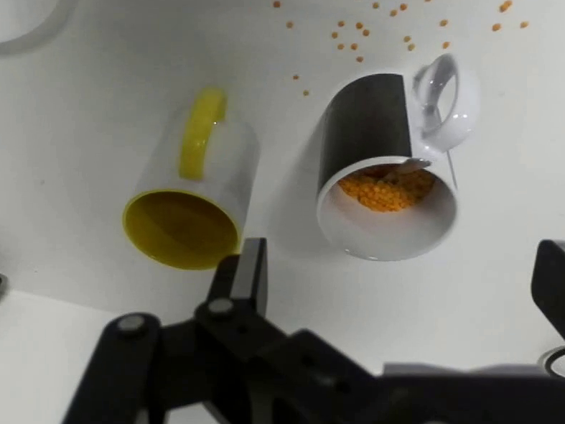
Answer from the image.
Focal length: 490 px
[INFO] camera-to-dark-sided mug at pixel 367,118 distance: 30.7 cm.
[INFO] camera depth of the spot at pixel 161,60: 35.7 cm.
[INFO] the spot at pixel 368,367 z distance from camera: 64.2 cm.
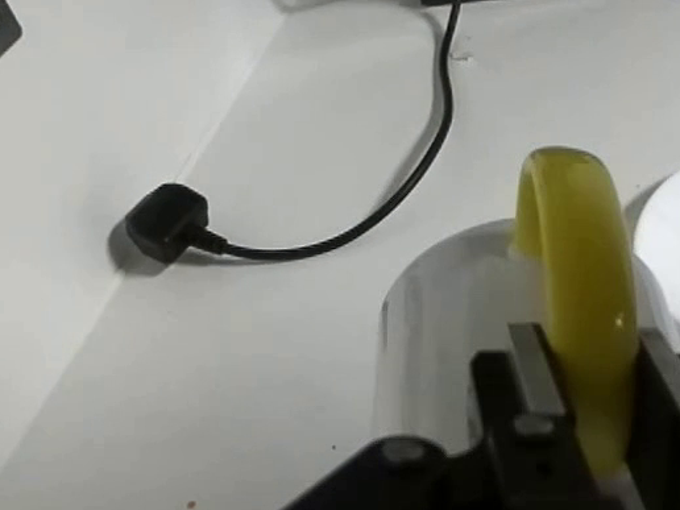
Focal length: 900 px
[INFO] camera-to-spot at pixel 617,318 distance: 15.0 cm.
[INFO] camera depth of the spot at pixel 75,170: 58.8 cm.
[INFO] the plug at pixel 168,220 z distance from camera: 59.0 cm.
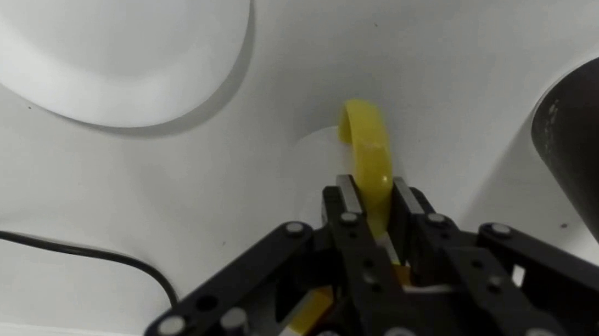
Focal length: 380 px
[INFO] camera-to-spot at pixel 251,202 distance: 31.7 cm.
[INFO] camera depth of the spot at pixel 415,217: 13.2 cm.
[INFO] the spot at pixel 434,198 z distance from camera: 29.9 cm.
